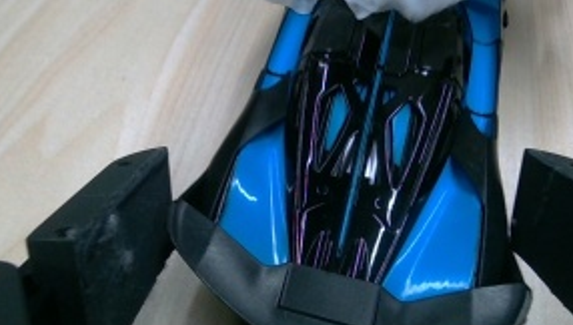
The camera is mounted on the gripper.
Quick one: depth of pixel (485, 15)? Approximately 10.6 centimetres.
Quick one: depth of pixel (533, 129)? Approximately 13.1 centimetres.
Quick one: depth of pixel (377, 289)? Approximately 7.0 centimetres.
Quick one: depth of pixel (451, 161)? Approximately 8.4 centimetres.
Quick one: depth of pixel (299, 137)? Approximately 8.9 centimetres.
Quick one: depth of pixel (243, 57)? Approximately 15.3 centimetres.
